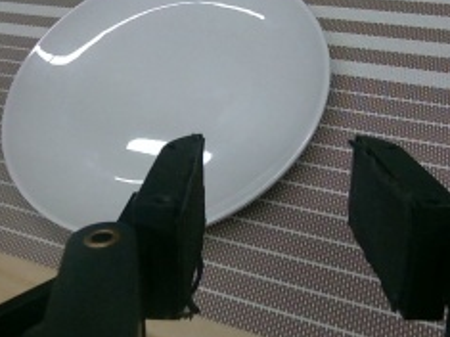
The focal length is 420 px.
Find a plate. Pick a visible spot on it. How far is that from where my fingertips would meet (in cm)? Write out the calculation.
Where the fingertips would meet: at (275, 163), depth: about 11.2 cm
Plate: at (184, 54), depth: about 27.5 cm
Forward = object depth - fingertip depth = 27.5 - 11.2 = 16.3 cm
Right of the fingertips: about -4.7 cm
Down from the fingertips: about -6.3 cm
Total distance = sqrt(forward^2 + right^2 + down^2) = sqrt(16.3^2 + (-4.7)^2 + (-6.3)^2) = 18.1 cm
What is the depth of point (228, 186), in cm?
21.4
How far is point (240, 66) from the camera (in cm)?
26.2
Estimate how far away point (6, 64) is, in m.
0.307
